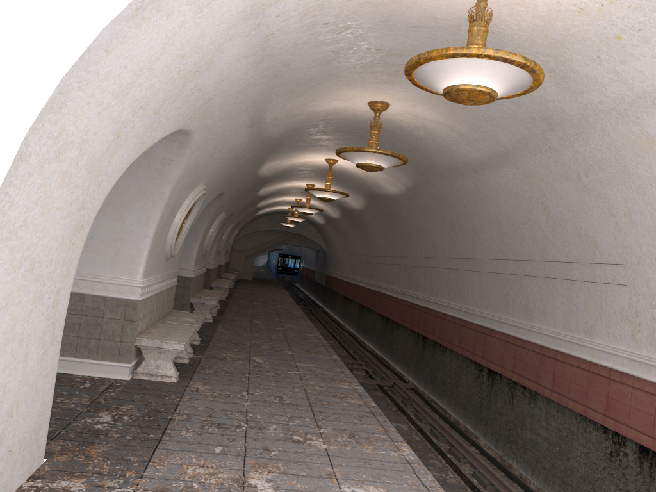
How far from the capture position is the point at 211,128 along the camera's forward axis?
6180 mm

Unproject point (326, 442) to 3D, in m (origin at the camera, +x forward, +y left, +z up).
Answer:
(5.54, 0.02, -1.92)

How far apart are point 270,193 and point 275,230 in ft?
45.1

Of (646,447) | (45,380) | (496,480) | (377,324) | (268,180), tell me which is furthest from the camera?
(377,324)

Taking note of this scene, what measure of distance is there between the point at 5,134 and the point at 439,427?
8.27 m

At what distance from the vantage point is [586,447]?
705 centimetres

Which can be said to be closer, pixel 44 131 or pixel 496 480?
pixel 44 131

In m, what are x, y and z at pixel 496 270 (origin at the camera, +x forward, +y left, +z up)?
(9.84, -2.91, -0.43)

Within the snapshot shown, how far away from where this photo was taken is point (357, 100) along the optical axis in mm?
7763

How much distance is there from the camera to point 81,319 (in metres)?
6.86

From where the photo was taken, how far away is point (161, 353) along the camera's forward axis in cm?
710

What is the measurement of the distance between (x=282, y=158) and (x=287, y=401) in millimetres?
6224

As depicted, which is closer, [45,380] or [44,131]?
[44,131]

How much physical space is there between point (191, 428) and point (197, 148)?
9.94 ft

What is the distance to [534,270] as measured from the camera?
8466mm

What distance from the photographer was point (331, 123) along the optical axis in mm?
9150

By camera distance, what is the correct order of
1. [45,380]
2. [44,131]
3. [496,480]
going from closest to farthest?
[44,131], [45,380], [496,480]

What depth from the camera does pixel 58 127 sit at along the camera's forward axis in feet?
9.77

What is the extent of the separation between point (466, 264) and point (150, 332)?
20.7ft

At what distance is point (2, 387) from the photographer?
10.7 ft

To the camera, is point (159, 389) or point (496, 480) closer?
point (159, 389)

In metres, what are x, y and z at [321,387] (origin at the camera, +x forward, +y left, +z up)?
(7.90, 0.09, -1.97)

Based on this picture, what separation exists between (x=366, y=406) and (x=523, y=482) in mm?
2893
